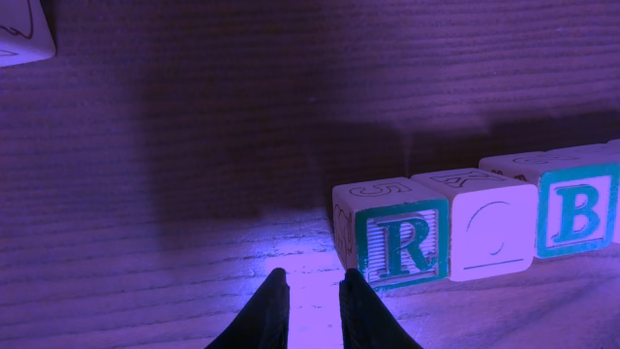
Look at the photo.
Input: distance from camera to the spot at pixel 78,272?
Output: 0.111 m.
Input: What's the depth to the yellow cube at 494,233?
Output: 0.100 m.
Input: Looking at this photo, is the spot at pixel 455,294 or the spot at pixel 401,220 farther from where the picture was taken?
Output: The spot at pixel 455,294.
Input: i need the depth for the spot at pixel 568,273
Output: 0.146 m.
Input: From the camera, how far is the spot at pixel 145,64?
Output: 0.102 m.
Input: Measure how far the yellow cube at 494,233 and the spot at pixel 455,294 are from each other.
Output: 0.051 m.
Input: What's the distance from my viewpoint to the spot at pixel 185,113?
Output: 0.107 m.
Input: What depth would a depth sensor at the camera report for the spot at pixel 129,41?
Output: 0.100 m.
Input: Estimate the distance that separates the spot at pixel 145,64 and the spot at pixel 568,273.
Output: 0.198 m.
